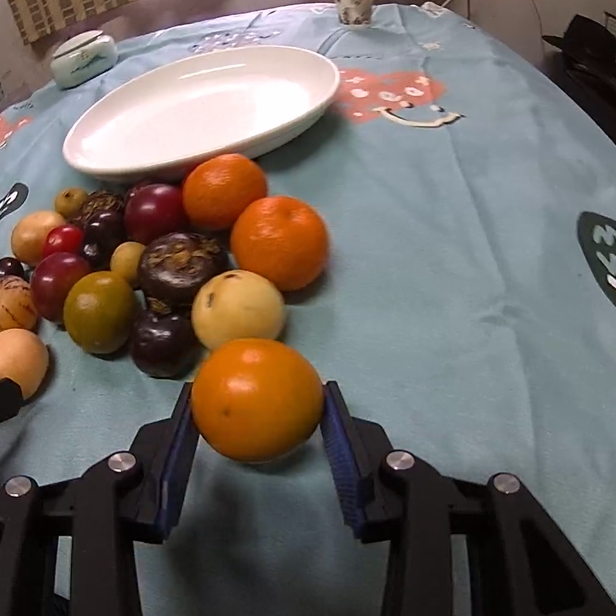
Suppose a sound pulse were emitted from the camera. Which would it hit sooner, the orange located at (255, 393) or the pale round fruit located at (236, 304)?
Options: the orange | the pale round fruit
the orange
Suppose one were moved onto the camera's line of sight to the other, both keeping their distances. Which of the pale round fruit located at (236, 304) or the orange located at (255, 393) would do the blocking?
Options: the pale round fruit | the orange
the orange
